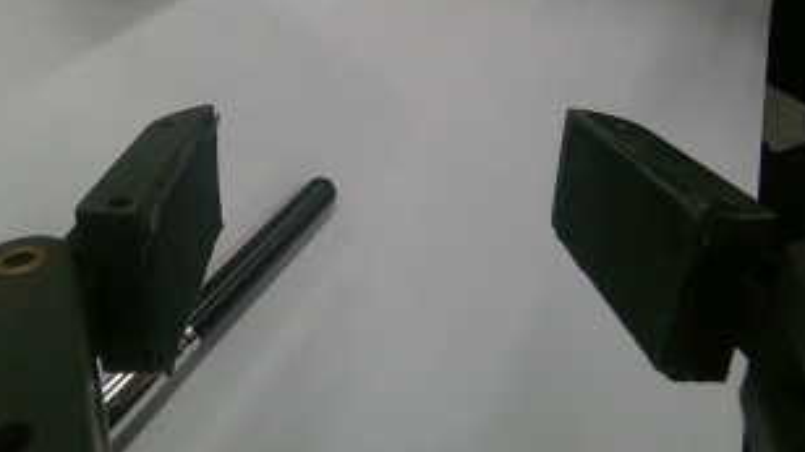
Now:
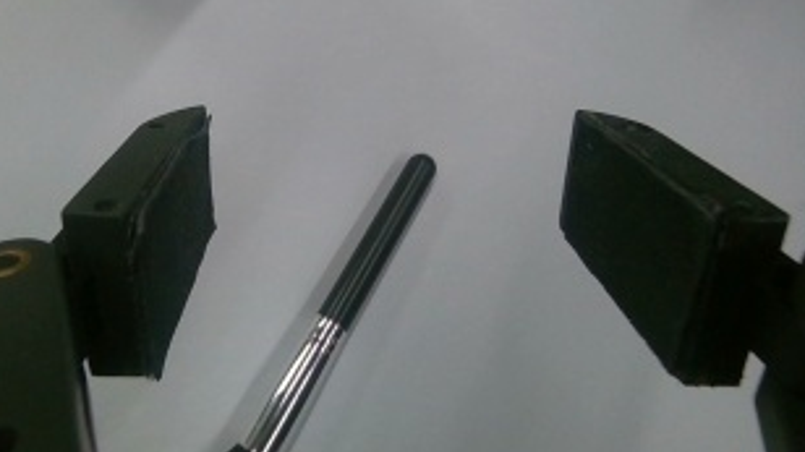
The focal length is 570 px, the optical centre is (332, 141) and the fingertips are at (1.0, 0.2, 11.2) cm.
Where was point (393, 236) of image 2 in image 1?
[273, 252]
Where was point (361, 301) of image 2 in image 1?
[223, 314]
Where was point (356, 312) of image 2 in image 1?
[216, 323]
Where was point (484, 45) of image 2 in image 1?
[406, 99]
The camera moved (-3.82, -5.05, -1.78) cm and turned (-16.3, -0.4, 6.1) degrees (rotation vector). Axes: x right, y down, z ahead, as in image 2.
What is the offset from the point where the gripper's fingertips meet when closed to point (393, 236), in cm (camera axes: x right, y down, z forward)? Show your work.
Match in image 1: (273, 252)
Lens distortion: small
With the camera's turn undone = (273, 252) rotated by (16.3, 0.4, -6.1) degrees = (281, 94)
Shift in y = 94 − 236 = -142 px
Pixels from centre = 94 − 141 = -47 px
Depth = (focal length × move down − pixels from centre × move ahead) / shift = (570 × (-5.05) − (-47) × (-1.78)) / (-142) = (-2878.5 − 83.66) / (-142) = -2962.16 / (-142) = 20.9 cm
Right of the camera = (x − centre x) × depth / focal length = (393 − 332) × 20.9 / 570 = 2.2 cm
Down from the camera = (y − centre y) × depth / focal length = (236 − 141) × 20.9 / 570 = 3.5 cm
From the fingertips = (right, down, depth) − fingertips = (2.2, 3.5, 20.9) − (1.0, 0.2, 11.2) = (1.2, 3.3, 9.7) cm
Between the fingers? no
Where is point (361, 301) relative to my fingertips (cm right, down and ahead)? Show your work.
Match in image 1: (223, 314)
Lens distortion: small
With the camera's turn undone = (223, 314) rotated by (16.3, 0.4, -6.1) degrees = (242, 157)
Shift in y = 157 − 301 = -144 px
Pixels from centre = 157 − 141 = 16 px
Depth = (focal length × move down − pixels from centre × move ahead) / shift = (570 × (-5.05) − 16 × (-1.78)) / (-144) = (-2878.5 − (-28.48)) / (-144) = -2850.02 / (-144) = 19.8 cm
Right of the camera = (x − centre x) × depth / focal length = (361 − 332) × 19.8 / 570 = 1.0 cm
Down from the camera = (y − centre y) × depth / focal length = (301 − 141) × 19.8 / 570 = 5.6 cm
From the fingertips = (right, down, depth) − fingertips = (1.0, 5.6, 19.8) − (1.0, 0.2, 11.2) = (0.0, 5.4, 8.6) cm
Between the fingers? no
